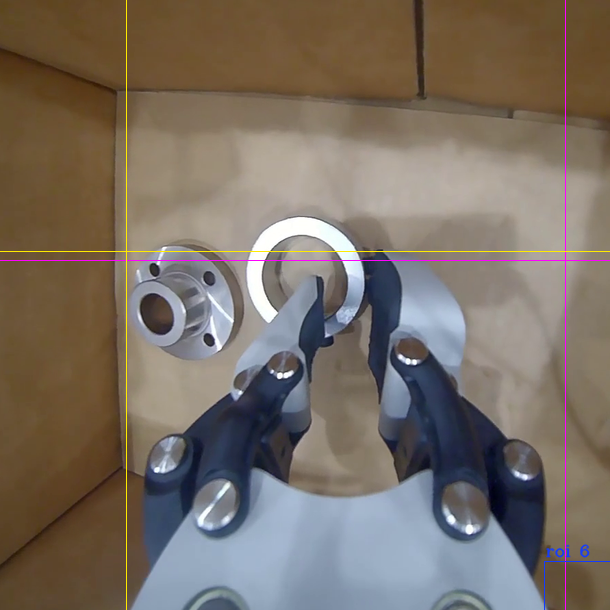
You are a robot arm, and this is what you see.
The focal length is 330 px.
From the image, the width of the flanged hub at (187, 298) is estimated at 0.06 meters.
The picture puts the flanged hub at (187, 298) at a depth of 0.14 meters.
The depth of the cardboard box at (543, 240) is 0.12 meters.
